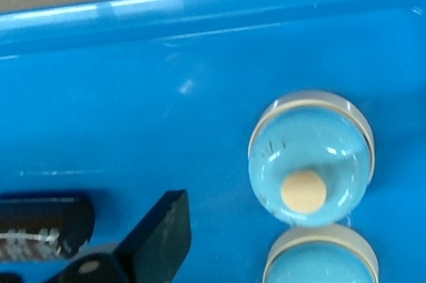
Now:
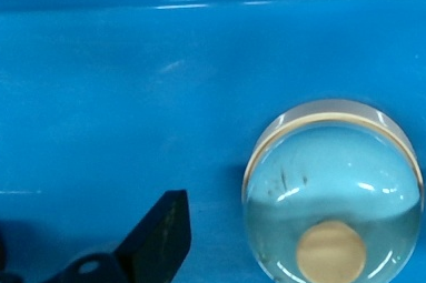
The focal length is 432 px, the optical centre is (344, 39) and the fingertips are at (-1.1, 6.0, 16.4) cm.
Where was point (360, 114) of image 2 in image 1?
[324, 99]
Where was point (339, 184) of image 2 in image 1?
[307, 146]
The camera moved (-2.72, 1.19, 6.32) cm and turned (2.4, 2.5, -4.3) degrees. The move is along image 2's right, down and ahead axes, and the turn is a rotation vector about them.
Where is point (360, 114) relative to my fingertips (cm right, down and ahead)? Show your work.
Match in image 1: (324, 99)
Lens distortion: small
Without the rotation = (324, 99) rotated by (-2.4, -2.5, 4.3) degrees = (300, 115)
Parallax in x = 300 - 360 = -60 px
Pixels from centre = 300 - 344 = -44 px
Depth = (focal length * move right - pixels from centre * move ahead) / parallax = (432 * (-2.72) - (-44) * 6.32) / (-60) = (-1175.04 - (-278.08)) / (-60) = -896.96 / (-60) = 14.9 cm
Right of the camera = (x - centre x) * depth / focal length = (360 - 344) * 14.9 / 432 = 0.6 cm
Down from the camera = (y - centre y) * depth / focal length = (114 - 39) * 14.9 / 432 = 2.6 cm
From the fingertips = (right, down, depth) - fingertips = (0.6, 2.6, 14.9) - (-1.1, 6.0, 16.4) = (1.7, -3.4, -1.5) cm
Would the fingertips close on that exact spot? no
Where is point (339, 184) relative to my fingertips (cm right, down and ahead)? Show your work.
Match in image 1: (307, 146)
Lens distortion: small
Without the rotation = (307, 146) rotated by (-2.4, -2.5, 4.3) degrees = (279, 162)
Parallax in x = 279 - 339 = -60 px
Pixels from centre = 279 - 344 = -65 px
Depth = (focal length * move right - pixels from centre * move ahead) / parallax = (432 * (-2.72) - (-65) * 6.32) / (-60) = (-1175.04 - (-410.8)) / (-60) = -764.24 / (-60) = 12.7 cm
Right of the camera = (x - centre x) * depth / focal length = (339 - 344) * 12.7 / 432 = -0.1 cm
Down from the camera = (y - centre y) * depth / focal length = (184 - 39) * 12.7 / 432 = 4.3 cm
From the fingertips = (right, down, depth) - fingertips = (-0.1, 4.3, 12.7) - (-1.1, 6.0, 16.4) = (1.0, -1.7, -3.7) cm
Would the fingertips close on that exact spot? no
